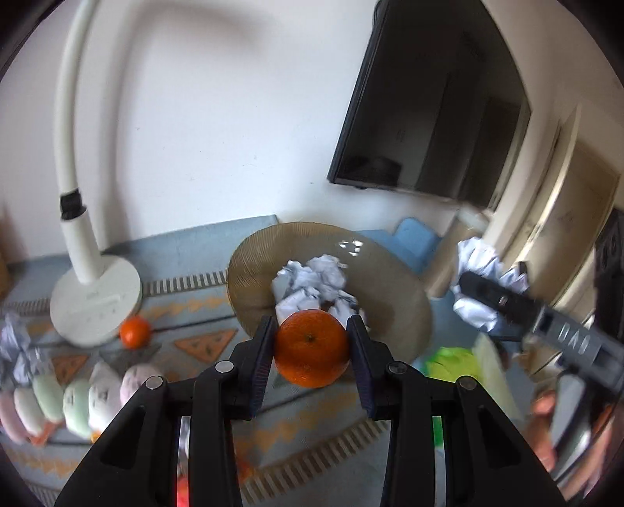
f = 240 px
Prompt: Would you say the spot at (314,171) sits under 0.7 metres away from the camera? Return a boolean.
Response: true

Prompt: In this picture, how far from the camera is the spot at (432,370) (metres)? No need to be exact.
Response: approx. 0.25 metres

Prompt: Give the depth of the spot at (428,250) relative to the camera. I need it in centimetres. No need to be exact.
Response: approx. 53 centimetres

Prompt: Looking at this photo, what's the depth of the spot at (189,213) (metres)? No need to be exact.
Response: approx. 0.36 metres

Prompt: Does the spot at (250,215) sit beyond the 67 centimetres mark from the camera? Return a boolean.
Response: false

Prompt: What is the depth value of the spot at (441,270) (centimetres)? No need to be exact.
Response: approx. 41 centimetres

